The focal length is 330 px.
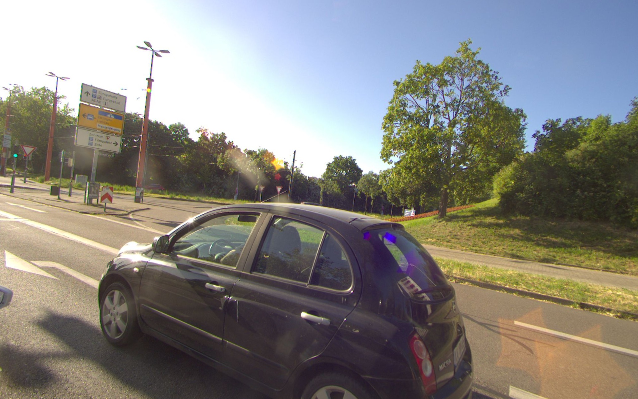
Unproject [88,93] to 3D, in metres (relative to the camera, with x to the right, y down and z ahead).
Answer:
(-12.60, -5.98, 17.82)

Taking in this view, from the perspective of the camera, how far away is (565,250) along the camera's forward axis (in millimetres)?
14987

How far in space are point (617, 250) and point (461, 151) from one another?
26.8 feet

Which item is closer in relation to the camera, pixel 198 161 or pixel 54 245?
pixel 54 245

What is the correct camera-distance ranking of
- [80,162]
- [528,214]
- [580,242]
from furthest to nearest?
1. [80,162]
2. [528,214]
3. [580,242]

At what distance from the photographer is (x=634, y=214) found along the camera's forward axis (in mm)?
15796

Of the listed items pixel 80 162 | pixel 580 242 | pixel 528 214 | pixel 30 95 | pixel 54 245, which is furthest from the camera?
pixel 30 95

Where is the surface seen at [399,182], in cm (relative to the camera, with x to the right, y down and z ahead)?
(600, -193, 2482)

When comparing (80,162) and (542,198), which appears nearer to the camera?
(542,198)

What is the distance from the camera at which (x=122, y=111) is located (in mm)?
19110

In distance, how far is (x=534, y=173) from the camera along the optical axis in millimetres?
20532

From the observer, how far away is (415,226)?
23.3 meters

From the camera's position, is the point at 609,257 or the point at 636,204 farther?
the point at 636,204

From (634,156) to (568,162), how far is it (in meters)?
2.91

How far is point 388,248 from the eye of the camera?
217cm

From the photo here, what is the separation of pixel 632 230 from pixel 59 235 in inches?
915

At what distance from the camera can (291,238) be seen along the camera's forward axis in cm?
263

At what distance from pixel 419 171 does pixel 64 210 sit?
60.2 ft

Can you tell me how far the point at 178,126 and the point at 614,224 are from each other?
72.9 meters

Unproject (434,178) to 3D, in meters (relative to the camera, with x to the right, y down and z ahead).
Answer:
(6.53, -1.68, 18.75)

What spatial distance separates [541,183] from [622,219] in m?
3.88

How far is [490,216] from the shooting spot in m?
21.2

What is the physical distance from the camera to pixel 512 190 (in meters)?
21.7
